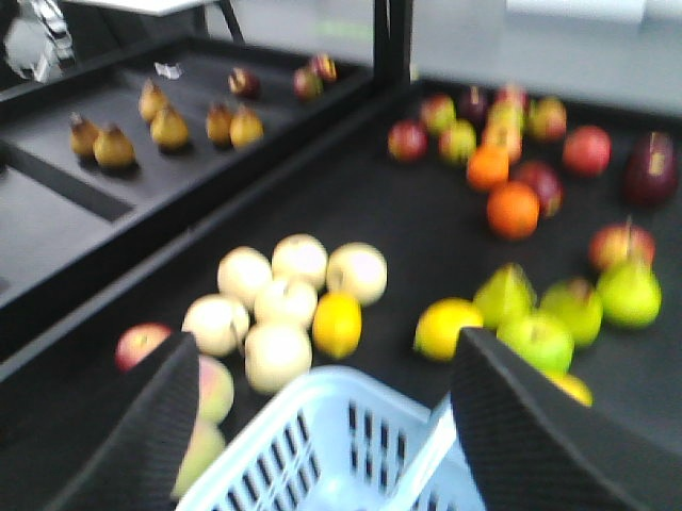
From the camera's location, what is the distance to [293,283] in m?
0.736

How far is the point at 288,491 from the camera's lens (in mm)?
474

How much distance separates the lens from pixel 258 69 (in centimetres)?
157.1

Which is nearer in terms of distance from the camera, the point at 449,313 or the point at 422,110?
the point at 449,313

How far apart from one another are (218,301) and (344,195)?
1.240ft

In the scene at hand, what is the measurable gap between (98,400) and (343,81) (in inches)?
49.93

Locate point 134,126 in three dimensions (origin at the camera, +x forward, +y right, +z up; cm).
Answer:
(135.9, -49.8, 27.6)

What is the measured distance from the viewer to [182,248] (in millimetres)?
765

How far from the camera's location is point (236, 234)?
0.851 meters

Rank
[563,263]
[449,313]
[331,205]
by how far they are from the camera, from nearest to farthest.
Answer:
1. [449,313]
2. [563,263]
3. [331,205]

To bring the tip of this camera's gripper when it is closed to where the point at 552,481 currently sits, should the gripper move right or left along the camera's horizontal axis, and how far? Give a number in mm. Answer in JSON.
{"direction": "right", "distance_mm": 32}

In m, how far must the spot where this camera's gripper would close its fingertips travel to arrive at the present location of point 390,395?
0.332

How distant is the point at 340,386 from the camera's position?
45.1 centimetres

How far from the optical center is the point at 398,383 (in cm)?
61.4

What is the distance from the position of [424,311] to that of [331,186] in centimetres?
38.7

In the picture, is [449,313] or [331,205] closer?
[449,313]

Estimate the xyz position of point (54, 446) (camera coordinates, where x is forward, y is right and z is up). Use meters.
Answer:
(0.072, -0.037, -0.029)

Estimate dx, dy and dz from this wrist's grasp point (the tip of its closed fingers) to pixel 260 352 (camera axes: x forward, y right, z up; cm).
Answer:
(47.4, -7.7, -10.5)

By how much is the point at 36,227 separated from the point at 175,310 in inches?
13.87

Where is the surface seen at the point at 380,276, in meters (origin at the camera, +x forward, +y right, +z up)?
(0.730, 0.073, -0.060)

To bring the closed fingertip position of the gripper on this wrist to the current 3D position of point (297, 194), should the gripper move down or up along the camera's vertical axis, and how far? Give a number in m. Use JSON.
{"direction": "up", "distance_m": 0.102}

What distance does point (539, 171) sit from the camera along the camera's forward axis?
921mm

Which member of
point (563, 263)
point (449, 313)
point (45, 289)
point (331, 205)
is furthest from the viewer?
point (331, 205)

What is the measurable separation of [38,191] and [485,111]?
95.3cm

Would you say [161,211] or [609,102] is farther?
[609,102]

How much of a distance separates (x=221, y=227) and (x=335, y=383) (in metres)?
0.439

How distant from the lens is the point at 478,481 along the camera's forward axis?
10.8 cm
